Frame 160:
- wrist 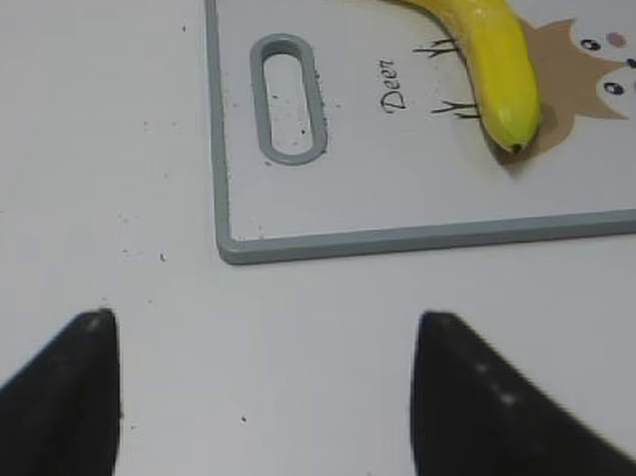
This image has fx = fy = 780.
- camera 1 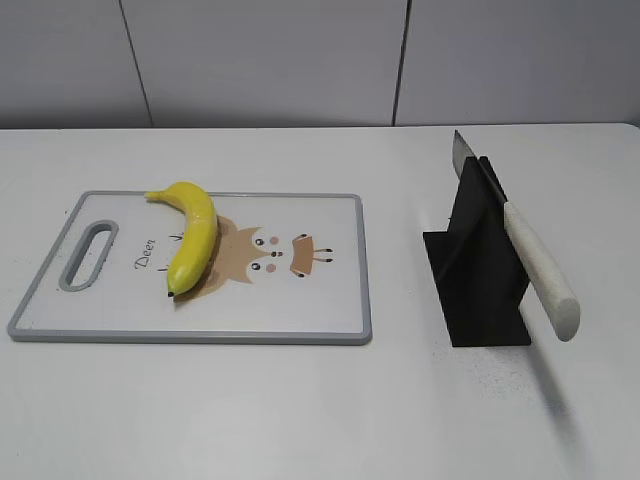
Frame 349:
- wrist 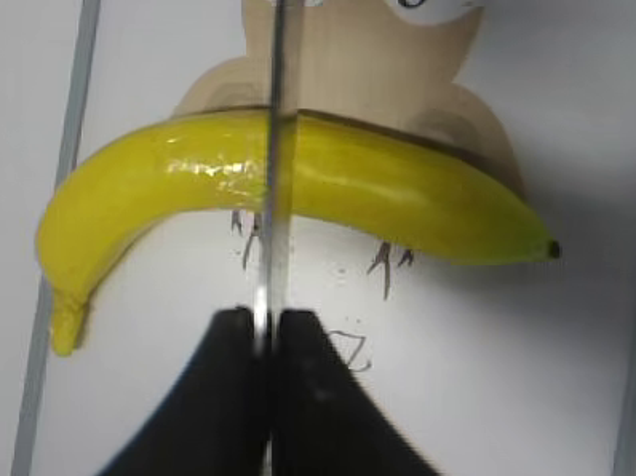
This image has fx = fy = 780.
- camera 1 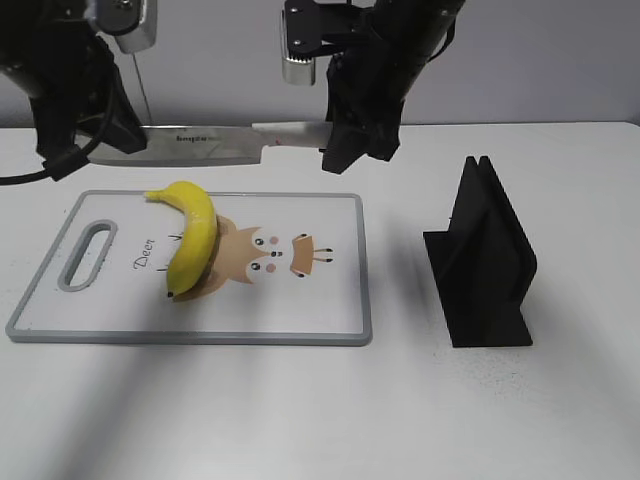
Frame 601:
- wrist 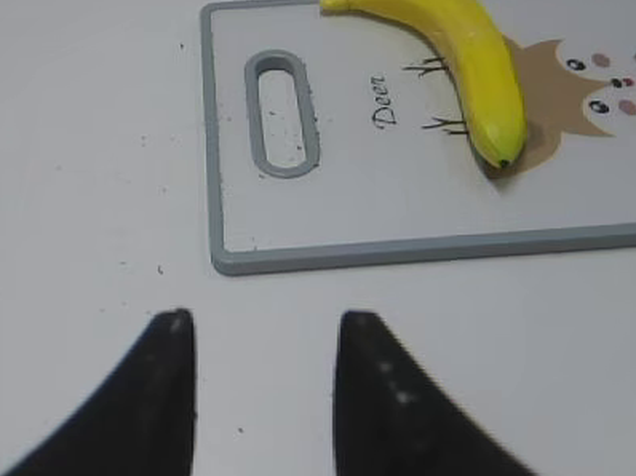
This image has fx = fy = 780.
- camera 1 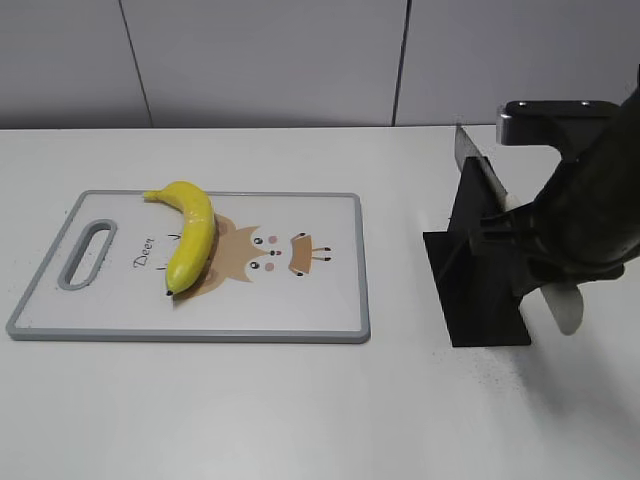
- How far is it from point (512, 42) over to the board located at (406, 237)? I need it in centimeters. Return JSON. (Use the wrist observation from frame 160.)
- {"answer_cm": 13.5}
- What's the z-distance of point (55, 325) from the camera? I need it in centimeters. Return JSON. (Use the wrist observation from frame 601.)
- {"answer_cm": 38.7}
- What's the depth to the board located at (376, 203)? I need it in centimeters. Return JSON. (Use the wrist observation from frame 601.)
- {"answer_cm": 43.5}
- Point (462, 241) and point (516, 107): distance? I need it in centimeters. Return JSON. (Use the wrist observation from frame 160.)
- {"answer_cm": 8.0}
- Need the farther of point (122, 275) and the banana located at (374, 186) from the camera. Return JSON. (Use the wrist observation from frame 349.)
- {"answer": "point (122, 275)"}
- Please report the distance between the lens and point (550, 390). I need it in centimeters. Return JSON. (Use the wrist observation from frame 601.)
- {"answer_cm": 38.1}
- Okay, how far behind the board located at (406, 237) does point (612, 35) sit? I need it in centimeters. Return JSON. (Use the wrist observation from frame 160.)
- {"answer_cm": 9.0}
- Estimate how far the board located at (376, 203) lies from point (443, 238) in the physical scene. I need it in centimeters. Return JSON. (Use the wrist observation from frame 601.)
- {"answer_cm": 4.1}
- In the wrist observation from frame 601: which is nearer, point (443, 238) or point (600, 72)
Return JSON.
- {"answer": "point (443, 238)"}
